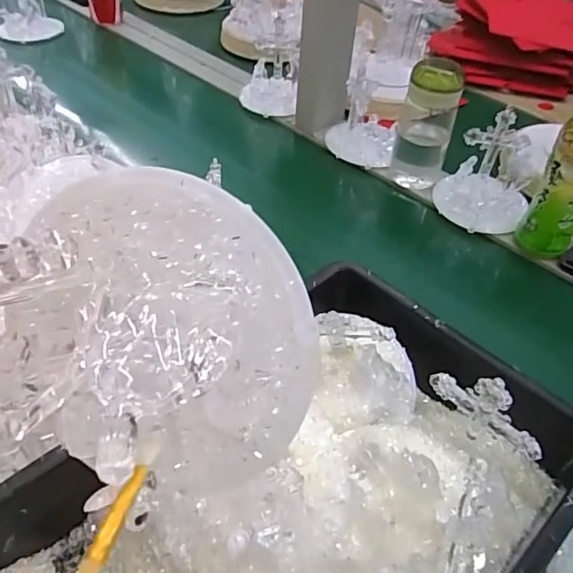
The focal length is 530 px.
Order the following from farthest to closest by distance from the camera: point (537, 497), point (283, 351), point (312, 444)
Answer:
point (537, 497) > point (312, 444) > point (283, 351)

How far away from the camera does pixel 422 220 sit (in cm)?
78.9

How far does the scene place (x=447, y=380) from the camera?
38.7cm

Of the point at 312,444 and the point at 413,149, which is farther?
the point at 413,149

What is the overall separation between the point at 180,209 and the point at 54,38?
1.19 m

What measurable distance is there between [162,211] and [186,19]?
1.25m

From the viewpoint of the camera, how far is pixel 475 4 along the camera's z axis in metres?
1.06

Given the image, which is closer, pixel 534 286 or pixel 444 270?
pixel 534 286

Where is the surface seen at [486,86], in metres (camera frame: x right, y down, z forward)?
(0.393, -0.393, 1.032)

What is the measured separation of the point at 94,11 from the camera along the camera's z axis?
112.8 cm

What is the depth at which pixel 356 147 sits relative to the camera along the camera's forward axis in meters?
0.80

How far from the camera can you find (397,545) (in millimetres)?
352

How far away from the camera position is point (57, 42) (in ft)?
3.81

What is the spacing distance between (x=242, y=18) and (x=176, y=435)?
1.04 metres

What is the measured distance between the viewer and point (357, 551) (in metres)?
0.35

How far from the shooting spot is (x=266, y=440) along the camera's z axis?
0.649 feet

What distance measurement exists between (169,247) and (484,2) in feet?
3.69

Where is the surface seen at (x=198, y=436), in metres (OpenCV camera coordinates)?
(-0.034, 0.058, 0.204)

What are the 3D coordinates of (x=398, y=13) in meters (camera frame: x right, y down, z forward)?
(0.191, -0.465, 0.893)

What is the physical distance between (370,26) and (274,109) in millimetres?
242

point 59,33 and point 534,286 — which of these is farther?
point 59,33

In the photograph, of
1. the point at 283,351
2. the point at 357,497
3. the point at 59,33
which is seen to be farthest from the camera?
the point at 59,33

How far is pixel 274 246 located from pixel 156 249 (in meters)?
0.04
